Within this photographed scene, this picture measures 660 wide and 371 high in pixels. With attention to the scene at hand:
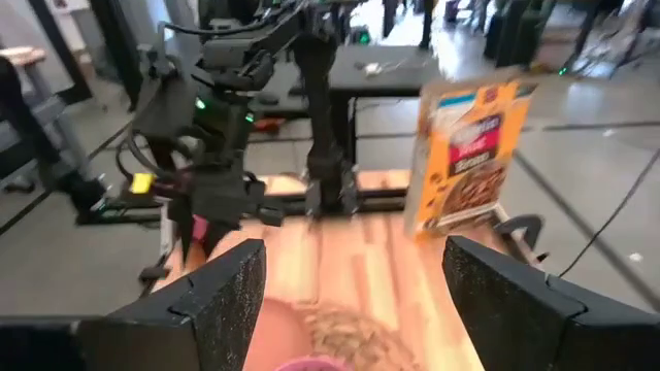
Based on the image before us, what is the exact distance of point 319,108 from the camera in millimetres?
654

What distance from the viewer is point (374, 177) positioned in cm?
92.9

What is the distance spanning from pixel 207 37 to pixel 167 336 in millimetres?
417

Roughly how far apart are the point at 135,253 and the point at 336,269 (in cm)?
177.8

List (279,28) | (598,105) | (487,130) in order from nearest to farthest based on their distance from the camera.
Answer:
(279,28)
(487,130)
(598,105)

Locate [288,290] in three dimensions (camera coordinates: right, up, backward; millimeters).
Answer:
(-75, -197, -641)

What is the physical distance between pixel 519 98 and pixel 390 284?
410mm

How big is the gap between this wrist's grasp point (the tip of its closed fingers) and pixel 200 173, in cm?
30.7

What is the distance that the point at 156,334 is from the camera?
0.049 metres

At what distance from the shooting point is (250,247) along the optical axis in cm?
9.2

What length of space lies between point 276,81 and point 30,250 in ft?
6.331

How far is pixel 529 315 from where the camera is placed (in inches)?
2.62

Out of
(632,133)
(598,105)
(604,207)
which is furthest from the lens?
(598,105)

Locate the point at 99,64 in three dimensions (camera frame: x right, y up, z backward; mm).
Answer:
(-2787, 1516, -4015)

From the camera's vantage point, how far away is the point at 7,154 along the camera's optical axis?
190.2 cm

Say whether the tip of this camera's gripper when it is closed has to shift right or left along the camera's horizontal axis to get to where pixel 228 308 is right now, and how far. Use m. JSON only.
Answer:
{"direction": "left", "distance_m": 0.033}

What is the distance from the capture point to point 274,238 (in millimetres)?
764

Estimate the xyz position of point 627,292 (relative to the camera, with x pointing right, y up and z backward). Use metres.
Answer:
(1.494, -0.518, -1.630)

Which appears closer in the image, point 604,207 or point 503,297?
point 503,297

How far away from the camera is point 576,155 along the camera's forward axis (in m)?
2.764

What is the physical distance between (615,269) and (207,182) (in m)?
2.218

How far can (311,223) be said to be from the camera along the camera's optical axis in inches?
31.59

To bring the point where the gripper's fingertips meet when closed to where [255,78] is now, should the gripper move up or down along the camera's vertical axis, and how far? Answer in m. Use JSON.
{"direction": "up", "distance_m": 0.141}

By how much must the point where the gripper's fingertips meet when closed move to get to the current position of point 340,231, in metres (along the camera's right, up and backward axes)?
(0.021, -0.082, -0.664)

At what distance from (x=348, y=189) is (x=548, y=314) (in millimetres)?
742

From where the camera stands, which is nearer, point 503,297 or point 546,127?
point 503,297

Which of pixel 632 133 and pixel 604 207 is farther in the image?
pixel 632 133
